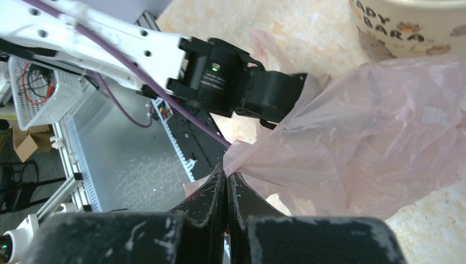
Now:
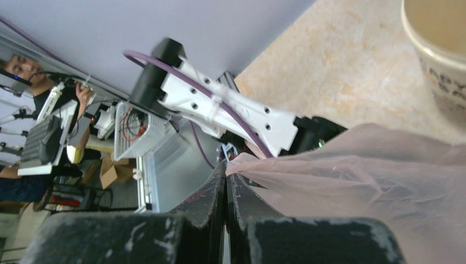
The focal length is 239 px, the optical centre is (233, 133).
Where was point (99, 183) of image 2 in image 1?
[15, 157]
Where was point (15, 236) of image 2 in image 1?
out of view
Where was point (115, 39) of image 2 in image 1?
out of view
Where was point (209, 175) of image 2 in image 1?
[141, 133]
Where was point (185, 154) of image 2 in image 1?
[111, 113]
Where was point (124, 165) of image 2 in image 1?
[44, 132]
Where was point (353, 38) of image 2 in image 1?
out of view
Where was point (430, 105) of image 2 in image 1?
[354, 42]
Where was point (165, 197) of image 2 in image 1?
[96, 164]
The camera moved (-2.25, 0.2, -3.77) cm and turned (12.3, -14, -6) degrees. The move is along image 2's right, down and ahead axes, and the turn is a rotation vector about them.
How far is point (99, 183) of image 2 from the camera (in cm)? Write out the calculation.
Same point in image 1: (15, 157)
Lens distortion: small
With the camera's turn undone = (15, 157) rotated by (-12.3, 14, 6) degrees = (96, 185)
Parallax in x = 96 − 99 = -3 px, too small to triangulate
Estimated depth ≈ 304.6 cm
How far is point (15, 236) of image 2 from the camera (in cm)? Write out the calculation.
Same point in image 1: out of view, so can't triangulate
Estimated depth ≈ 329.3 cm
